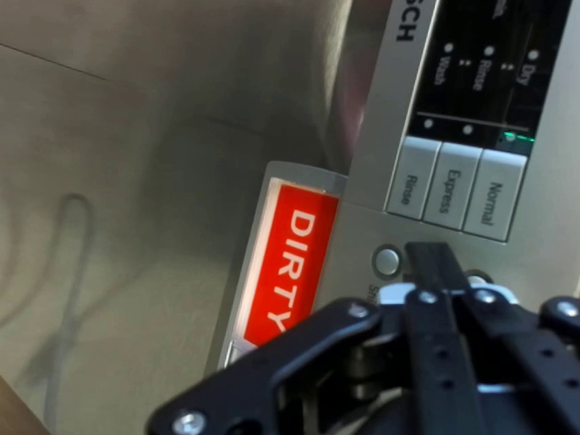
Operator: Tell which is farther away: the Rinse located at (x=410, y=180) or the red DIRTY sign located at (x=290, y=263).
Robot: red DIRTY sign
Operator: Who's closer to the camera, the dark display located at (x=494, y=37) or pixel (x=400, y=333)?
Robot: pixel (x=400, y=333)
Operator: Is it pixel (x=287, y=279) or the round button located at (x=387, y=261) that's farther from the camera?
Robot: pixel (x=287, y=279)
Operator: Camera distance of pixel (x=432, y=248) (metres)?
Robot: 0.156
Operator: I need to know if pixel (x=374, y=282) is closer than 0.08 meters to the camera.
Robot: No.
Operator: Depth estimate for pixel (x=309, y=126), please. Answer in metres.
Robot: 0.236
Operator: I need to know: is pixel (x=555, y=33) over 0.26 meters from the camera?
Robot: No.
